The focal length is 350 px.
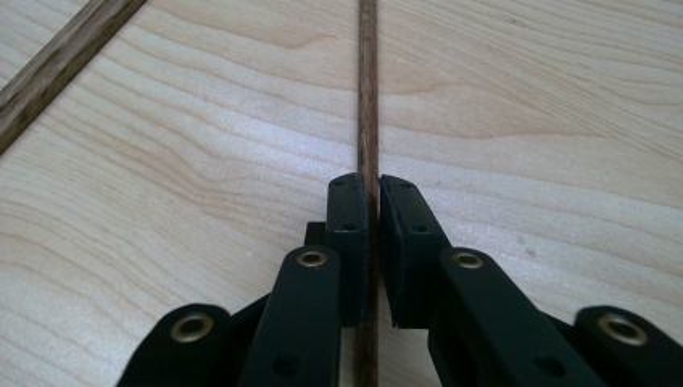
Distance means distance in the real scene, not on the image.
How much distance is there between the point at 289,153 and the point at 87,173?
0.224 ft

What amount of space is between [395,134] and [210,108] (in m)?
0.068

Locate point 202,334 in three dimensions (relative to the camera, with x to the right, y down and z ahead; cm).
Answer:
(-2.2, 2.3, 5.6)

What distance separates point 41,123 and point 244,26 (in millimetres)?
82

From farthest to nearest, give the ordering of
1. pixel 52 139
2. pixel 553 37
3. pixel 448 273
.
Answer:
pixel 553 37, pixel 52 139, pixel 448 273

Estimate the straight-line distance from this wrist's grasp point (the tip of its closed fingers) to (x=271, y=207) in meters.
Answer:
0.032

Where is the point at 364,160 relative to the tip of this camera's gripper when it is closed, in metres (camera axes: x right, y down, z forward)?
(-0.001, -0.018, 0.008)

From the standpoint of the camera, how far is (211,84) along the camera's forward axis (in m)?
0.132

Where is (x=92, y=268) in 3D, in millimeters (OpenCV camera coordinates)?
(-76, 23, 107)

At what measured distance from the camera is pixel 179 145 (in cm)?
12.2

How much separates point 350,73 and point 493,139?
0.059 metres

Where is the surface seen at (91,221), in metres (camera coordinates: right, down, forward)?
(-0.080, 0.009, 0.112)

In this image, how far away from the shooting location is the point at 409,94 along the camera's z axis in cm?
13.3

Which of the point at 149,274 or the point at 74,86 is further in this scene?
the point at 74,86

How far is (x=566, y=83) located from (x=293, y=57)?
10.8 centimetres

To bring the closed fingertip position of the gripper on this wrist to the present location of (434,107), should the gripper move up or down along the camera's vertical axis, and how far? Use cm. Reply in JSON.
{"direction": "up", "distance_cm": 3.9}

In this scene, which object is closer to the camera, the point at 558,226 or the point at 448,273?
the point at 448,273

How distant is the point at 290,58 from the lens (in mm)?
137

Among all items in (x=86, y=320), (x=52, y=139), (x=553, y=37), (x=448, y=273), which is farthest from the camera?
(x=553, y=37)

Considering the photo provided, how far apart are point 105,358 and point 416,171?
11.0 cm

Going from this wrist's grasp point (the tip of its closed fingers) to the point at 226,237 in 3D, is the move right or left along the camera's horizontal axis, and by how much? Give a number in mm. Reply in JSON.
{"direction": "left", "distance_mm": 45}

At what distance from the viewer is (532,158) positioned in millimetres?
124

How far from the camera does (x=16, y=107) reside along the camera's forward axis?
0.120 m

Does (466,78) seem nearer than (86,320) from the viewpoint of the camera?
No

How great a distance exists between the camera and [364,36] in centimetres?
14.2

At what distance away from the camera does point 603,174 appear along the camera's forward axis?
4.83 inches

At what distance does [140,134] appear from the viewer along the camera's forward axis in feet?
0.405
